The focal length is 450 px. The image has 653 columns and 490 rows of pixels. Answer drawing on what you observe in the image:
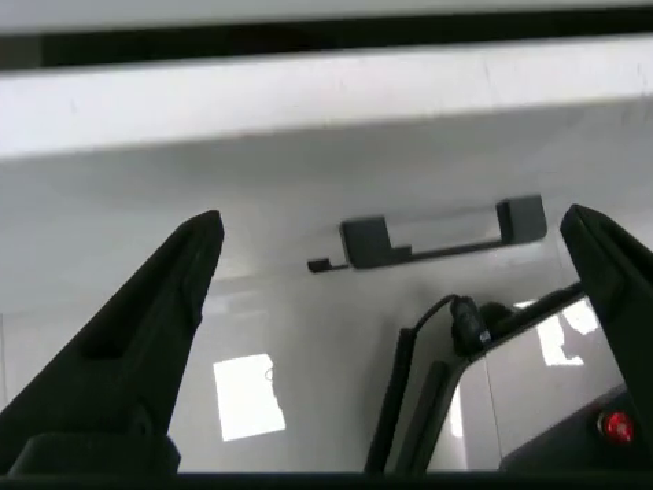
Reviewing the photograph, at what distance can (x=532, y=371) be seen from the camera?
0.397 metres

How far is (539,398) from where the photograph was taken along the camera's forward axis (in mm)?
399

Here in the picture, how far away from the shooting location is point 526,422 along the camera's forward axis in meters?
0.397

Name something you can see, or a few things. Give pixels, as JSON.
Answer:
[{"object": "handle", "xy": [441, 234]}]

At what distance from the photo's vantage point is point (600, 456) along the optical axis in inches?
16.02

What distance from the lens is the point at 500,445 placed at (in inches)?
15.40

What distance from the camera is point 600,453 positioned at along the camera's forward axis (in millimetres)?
407

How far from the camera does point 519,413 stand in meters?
0.396

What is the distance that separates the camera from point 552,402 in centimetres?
40.1

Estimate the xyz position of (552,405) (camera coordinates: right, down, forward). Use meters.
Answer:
(0.210, 0.150, 0.401)
